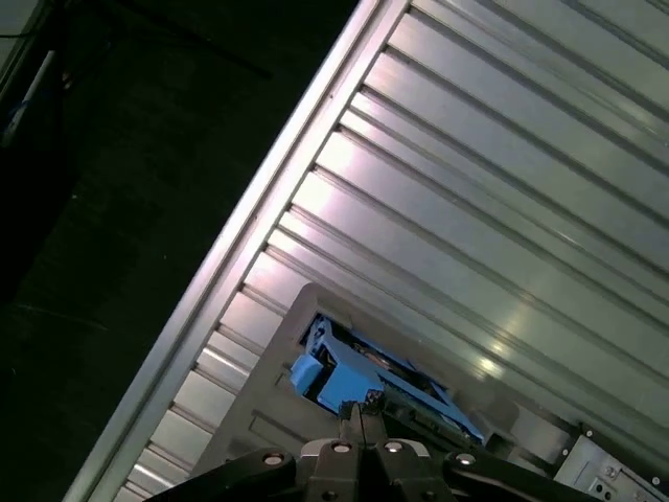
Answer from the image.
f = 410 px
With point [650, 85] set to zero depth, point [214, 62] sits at 0.78 m.
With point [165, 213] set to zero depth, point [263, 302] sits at -0.78 m.
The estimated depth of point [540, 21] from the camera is 0.35 m.
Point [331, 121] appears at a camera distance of 0.35 m.
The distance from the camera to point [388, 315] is 0.35 m.
